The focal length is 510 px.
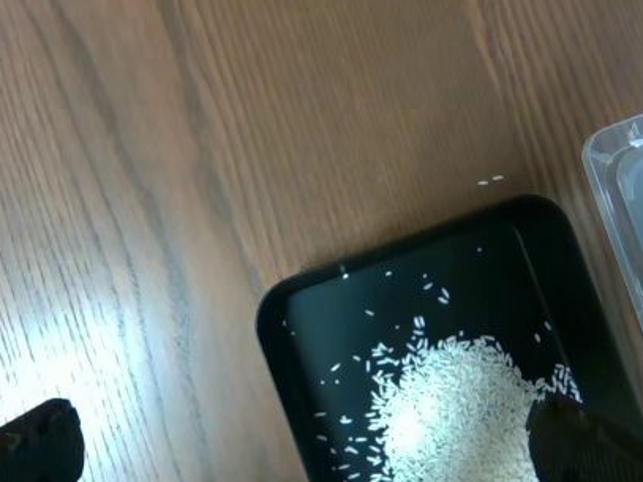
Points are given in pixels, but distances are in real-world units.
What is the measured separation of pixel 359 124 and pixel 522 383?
0.628 feet

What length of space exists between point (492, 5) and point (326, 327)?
9.40 inches

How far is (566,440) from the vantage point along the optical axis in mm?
86

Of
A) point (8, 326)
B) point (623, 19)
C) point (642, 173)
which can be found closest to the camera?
point (8, 326)

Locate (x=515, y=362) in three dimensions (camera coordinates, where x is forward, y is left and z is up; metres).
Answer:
(0.323, -0.121, -0.076)

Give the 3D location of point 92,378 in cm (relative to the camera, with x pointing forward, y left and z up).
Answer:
(30.0, 13.7, -8.2)

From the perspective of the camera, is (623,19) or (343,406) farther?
(623,19)

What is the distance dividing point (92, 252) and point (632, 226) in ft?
1.115

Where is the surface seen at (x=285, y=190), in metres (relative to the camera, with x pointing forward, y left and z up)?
(0.320, 0.023, 0.031)

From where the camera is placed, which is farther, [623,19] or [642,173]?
[623,19]

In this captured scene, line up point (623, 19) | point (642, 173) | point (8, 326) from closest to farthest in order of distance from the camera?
1. point (8, 326)
2. point (642, 173)
3. point (623, 19)

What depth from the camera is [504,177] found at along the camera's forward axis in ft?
1.100

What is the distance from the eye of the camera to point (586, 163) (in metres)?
0.340

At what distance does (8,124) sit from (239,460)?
249 mm

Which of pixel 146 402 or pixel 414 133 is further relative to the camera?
pixel 414 133

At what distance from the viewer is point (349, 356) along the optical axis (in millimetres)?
314

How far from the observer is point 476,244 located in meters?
0.326

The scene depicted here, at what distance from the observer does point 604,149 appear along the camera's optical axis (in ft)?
1.109

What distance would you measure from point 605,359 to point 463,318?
8.3cm

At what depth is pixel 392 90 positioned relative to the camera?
1.090 ft

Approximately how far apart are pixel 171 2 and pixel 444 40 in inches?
7.02

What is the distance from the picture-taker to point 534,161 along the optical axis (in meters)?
0.338

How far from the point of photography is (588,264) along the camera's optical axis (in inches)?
13.19
